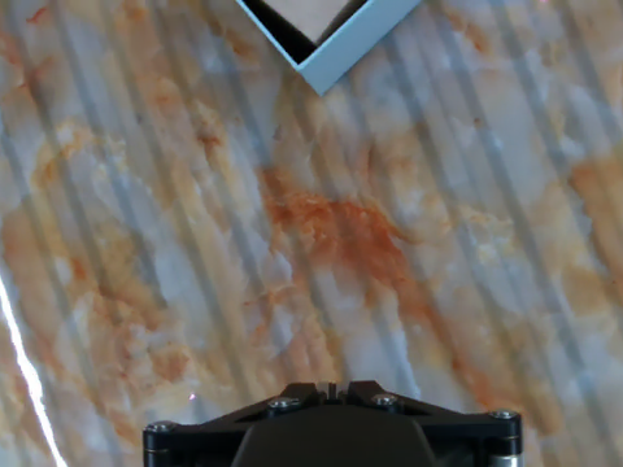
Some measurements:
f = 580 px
Prompt: Checking: how far is the spot at pixel (436, 92) from my camera right now?
A) 4 inches
B) 33 inches
C) 16 inches
D) 8 inches
Response: C)

Prompt: Checking: how far is the spot at pixel (566, 299) from my camera right now?
A) 28 inches
B) 16 inches
Response: B)

Prompt: Checking: how far is the spot at pixel (550, 129) from my camera right now?
A) 4 inches
B) 15 inches
C) 2 inches
D) 8 inches
Response: B)

Prompt: Checking: how far is the spot at pixel (168, 395) from my camera right now?
A) 17 inches
B) 29 inches
Response: A)

Prompt: Checking: how far is the spot at pixel (447, 139) from my camera right now?
A) 16 inches
B) 73 inches
C) 34 inches
Response: A)

